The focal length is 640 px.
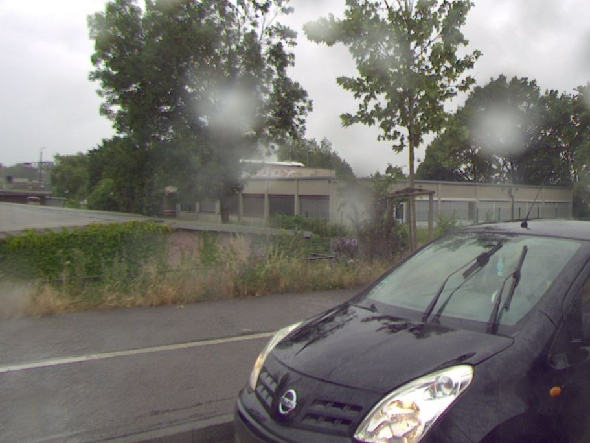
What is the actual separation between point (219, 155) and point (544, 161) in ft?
144

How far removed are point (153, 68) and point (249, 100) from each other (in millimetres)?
6341

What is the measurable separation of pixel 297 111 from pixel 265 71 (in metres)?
3.23

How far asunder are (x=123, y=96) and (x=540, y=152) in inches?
1884

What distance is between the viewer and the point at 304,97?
3862 centimetres

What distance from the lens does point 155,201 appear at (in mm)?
59503

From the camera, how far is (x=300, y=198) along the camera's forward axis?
51.2m

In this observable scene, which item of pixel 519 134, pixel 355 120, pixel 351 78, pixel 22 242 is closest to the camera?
pixel 355 120

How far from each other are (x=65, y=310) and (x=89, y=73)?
2879 centimetres

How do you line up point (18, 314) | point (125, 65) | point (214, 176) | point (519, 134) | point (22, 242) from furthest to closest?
point (519, 134)
point (214, 176)
point (125, 65)
point (22, 242)
point (18, 314)

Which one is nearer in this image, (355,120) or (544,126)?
(355,120)

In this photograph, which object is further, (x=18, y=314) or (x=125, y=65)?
(x=125, y=65)

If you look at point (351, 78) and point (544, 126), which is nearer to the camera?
point (351, 78)

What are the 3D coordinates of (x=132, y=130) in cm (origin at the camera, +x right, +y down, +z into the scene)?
(-781, -432, 3313)

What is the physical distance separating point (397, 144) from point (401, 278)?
932 cm

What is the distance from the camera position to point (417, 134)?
1248 cm

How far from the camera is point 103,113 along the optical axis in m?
35.8

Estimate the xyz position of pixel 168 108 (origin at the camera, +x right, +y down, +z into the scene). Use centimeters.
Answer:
(-629, -555, 3405)

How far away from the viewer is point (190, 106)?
34.5 m

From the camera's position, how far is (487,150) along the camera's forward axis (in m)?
70.7

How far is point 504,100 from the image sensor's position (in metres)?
75.7

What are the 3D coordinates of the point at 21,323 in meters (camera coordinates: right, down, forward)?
(-2.78, 1.00, 7.23)

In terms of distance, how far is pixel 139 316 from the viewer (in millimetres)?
7676
